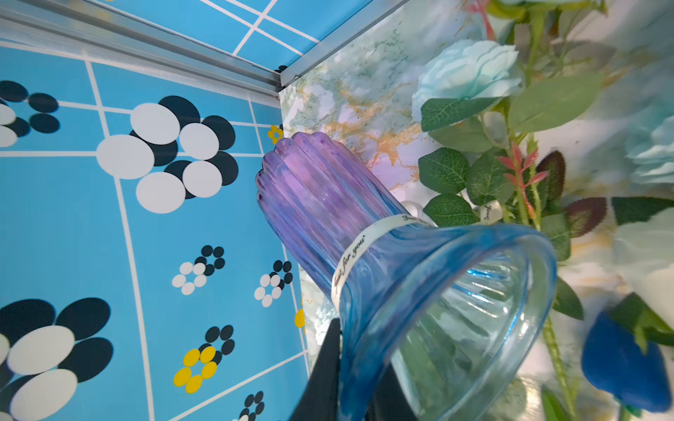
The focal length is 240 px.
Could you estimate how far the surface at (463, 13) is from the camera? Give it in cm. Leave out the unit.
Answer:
19.2
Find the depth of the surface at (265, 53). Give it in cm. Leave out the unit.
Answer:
34.1
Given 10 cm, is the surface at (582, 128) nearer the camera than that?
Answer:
Nope.
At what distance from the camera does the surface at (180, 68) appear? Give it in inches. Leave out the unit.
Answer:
11.8
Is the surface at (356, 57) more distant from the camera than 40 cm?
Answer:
Nope.
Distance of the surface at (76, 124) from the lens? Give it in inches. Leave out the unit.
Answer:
9.2
